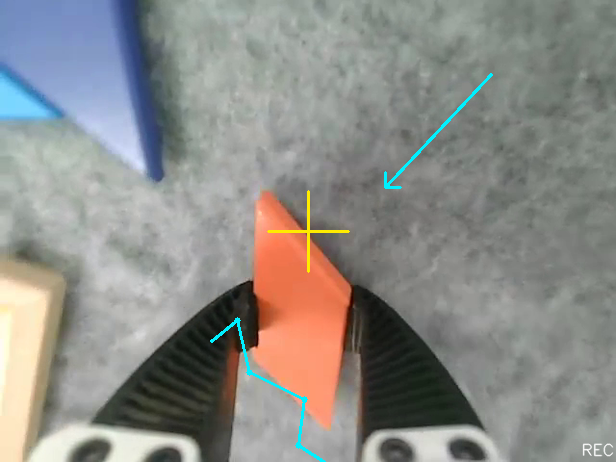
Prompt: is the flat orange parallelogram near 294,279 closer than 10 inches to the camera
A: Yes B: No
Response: A

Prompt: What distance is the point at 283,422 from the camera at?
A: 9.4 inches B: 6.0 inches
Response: B

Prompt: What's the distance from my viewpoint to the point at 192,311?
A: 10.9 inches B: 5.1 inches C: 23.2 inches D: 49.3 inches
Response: B

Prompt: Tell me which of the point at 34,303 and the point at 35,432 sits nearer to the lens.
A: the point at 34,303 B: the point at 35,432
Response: A

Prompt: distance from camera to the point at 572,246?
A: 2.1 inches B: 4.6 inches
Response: B

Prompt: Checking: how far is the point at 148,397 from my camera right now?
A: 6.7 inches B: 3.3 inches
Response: B

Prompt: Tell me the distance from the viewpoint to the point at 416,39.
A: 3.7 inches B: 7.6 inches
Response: A

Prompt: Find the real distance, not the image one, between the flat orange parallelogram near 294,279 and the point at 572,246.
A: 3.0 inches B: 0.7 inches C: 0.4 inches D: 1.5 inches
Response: A

